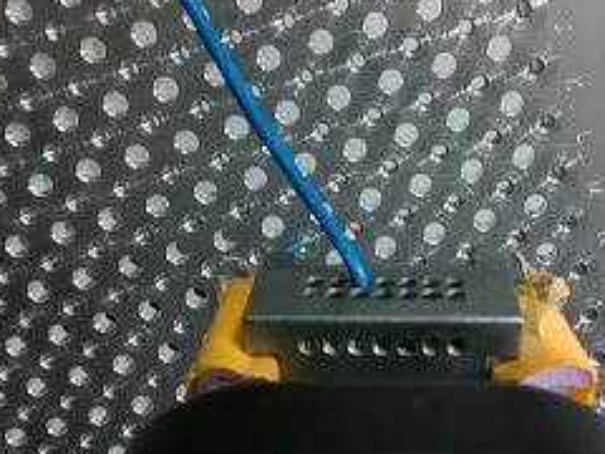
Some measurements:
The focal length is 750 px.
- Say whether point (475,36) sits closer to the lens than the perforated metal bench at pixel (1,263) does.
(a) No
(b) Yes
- b
